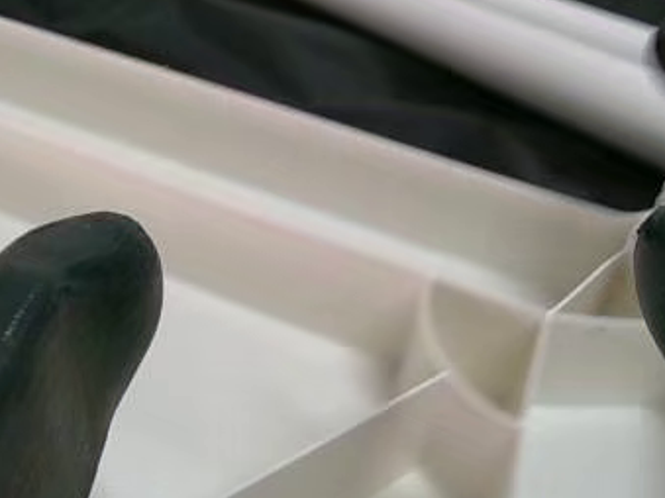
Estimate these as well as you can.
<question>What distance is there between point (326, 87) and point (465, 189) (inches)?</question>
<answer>Just about 5.2 inches.</answer>
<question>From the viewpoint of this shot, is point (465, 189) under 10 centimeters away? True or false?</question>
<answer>False.</answer>
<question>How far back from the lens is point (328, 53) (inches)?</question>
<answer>Roughly 14.2 inches.</answer>
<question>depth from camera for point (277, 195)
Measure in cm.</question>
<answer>I'd estimate 24.7 centimeters.</answer>
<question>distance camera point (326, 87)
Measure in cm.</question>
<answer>Its depth is about 33.8 centimeters.</answer>
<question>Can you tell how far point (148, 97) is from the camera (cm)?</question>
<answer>Somewhere near 24.8 centimeters.</answer>
